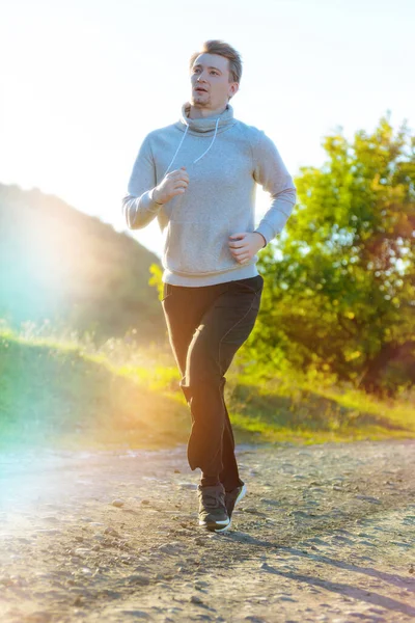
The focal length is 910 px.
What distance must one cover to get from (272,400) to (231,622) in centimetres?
1326

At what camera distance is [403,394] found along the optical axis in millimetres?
25234

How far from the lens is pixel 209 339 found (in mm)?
4938

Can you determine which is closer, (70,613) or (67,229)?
(70,613)

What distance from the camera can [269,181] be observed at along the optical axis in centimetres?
523

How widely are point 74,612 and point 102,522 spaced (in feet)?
6.05

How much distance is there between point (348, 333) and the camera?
2505cm

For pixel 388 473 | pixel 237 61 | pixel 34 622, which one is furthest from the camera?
pixel 388 473

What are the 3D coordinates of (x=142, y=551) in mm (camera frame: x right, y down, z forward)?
(-317, 1173, 4430)

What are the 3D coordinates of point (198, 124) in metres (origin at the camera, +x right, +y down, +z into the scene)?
(-0.05, -1.07, 5.20)

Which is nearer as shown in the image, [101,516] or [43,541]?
[43,541]

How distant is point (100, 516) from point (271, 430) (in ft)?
29.2

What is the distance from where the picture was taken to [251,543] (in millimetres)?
4824

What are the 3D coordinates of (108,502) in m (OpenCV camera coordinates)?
(-0.65, 1.25, 5.93)

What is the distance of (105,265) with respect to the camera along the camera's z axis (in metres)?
52.8

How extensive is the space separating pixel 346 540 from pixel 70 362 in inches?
328

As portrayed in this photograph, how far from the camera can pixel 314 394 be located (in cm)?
1864

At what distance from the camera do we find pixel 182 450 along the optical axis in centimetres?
1060

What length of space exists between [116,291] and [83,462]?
142 ft

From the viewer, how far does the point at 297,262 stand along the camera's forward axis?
24562 mm

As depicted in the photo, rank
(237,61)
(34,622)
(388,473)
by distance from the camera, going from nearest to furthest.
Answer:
(34,622), (237,61), (388,473)

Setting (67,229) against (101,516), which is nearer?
(101,516)

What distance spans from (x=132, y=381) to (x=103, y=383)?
72cm
